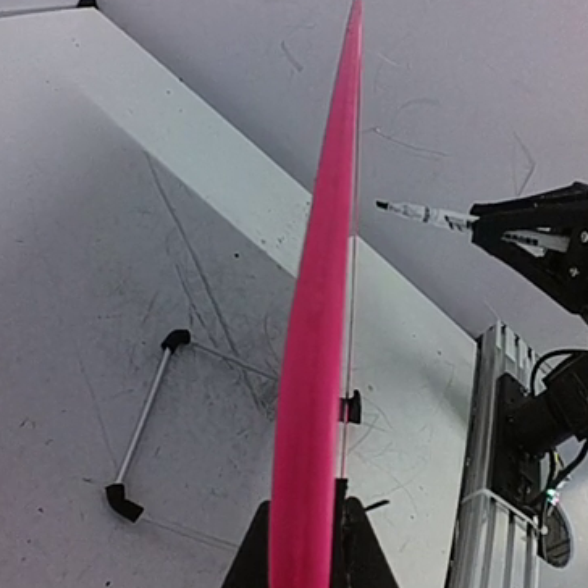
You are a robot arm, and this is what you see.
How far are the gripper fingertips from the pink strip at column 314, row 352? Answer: About 5.2 cm
